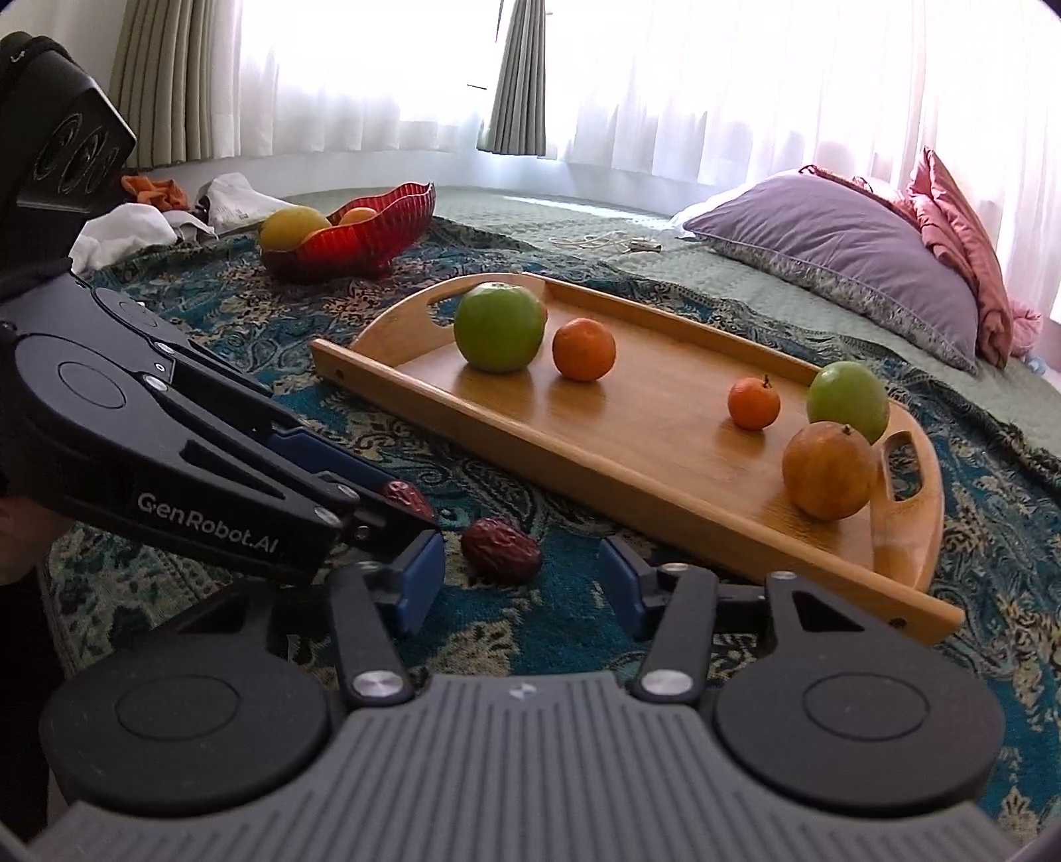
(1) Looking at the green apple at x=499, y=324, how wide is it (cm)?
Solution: 5.4 centimeters, roughly.
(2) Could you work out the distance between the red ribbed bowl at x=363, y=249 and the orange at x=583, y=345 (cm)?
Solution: That's roughly 27.5 centimeters.
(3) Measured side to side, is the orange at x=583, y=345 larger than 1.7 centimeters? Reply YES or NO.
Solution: YES
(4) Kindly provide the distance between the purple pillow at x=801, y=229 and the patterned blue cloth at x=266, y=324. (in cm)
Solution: Around 91.0 centimeters, point to point.
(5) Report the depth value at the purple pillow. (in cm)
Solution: The camera is 79.6 centimeters from the purple pillow.
